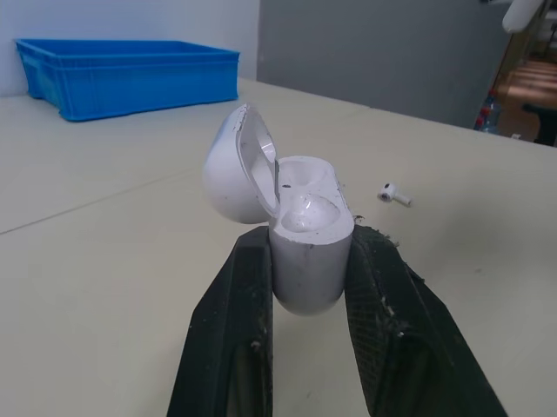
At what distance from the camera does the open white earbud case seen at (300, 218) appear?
About 8.6 cm.
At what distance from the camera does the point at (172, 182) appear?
About 33.9 cm.
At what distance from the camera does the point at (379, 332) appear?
About 6.4 cm.
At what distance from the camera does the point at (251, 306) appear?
About 6.4 cm.
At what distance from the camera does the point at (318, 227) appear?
About 8.4 cm.
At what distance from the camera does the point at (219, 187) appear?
About 8.0 cm.
